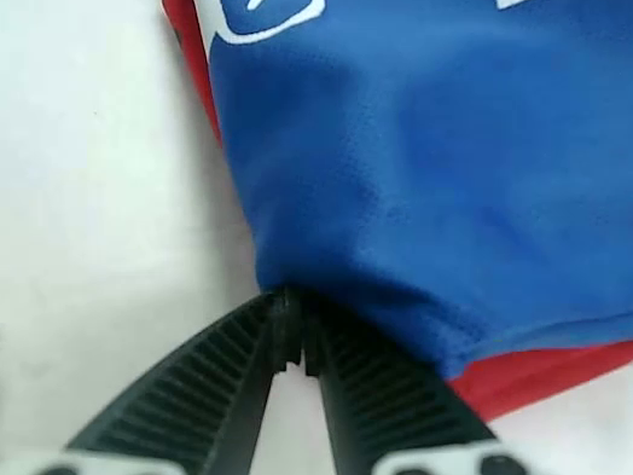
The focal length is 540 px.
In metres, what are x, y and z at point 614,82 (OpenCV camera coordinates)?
(0.069, -0.036, 0.124)

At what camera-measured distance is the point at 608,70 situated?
12.4 centimetres

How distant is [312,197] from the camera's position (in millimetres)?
116

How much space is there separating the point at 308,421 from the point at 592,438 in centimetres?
7.7

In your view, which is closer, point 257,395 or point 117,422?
point 117,422

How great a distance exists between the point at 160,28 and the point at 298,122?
74 millimetres

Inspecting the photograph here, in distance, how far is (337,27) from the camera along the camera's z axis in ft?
0.41

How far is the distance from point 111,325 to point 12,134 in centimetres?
6.4

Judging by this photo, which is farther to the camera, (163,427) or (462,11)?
(462,11)

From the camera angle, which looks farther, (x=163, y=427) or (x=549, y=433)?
(x=549, y=433)

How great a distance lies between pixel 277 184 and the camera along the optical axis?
0.12m

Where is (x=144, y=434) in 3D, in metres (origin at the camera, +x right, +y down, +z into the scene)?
(-0.026, 0.030, 0.085)

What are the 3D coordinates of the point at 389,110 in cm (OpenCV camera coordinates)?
(1.6, -2.7, 11.7)

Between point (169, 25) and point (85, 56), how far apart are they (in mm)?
27

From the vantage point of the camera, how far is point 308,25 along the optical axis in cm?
12.6

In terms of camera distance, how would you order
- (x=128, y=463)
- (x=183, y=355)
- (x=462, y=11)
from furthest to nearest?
1. (x=462, y=11)
2. (x=183, y=355)
3. (x=128, y=463)

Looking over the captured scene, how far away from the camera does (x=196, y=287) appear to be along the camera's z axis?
0.15m

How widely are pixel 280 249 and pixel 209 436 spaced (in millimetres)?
47

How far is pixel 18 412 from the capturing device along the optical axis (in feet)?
0.49

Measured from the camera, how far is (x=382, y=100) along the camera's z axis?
117 millimetres

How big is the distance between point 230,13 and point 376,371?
0.09 meters

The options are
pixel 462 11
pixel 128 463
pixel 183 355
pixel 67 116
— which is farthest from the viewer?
pixel 67 116

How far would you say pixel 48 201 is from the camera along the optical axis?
15.9 cm
